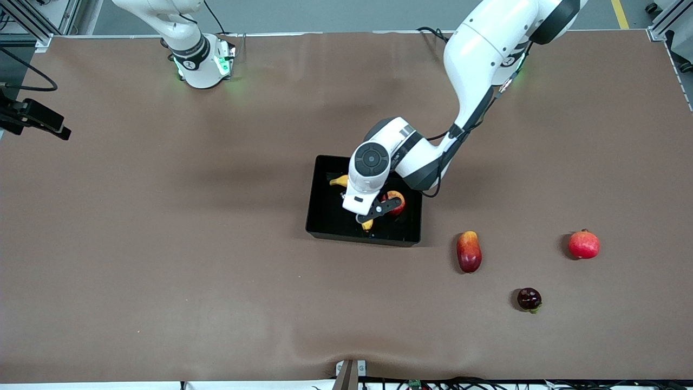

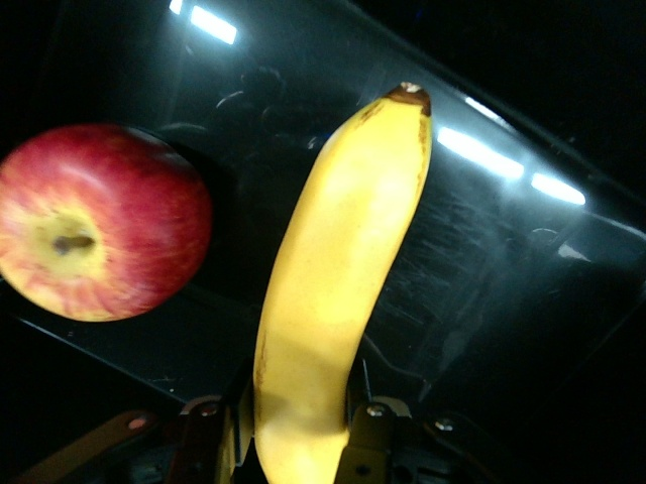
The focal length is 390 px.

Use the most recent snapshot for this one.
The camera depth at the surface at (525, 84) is 164 mm.
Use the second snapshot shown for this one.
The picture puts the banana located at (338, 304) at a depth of 121 mm.
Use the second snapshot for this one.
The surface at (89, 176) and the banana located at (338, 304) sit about 86 mm from each other.
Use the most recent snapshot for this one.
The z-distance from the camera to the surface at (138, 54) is 167 mm.
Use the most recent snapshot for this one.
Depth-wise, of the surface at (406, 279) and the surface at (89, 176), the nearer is the surface at (89, 176).
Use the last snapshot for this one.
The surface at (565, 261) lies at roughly 188 mm from the camera.
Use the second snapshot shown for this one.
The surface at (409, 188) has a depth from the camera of 113 mm.
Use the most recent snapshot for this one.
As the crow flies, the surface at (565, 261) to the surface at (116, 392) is 243 mm.
